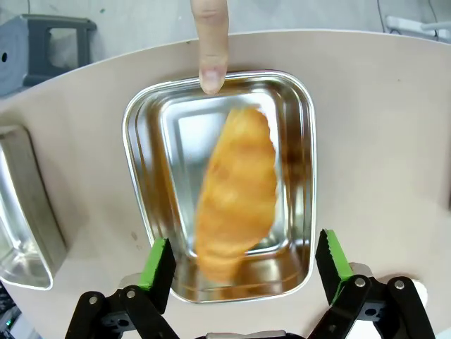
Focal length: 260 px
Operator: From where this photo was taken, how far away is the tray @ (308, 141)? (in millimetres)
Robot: 167 mm
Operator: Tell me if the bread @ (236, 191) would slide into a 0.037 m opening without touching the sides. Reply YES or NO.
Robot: NO
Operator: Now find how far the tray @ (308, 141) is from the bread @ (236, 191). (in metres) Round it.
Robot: 0.06 m
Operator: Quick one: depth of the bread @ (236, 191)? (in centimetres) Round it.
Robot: 17 cm
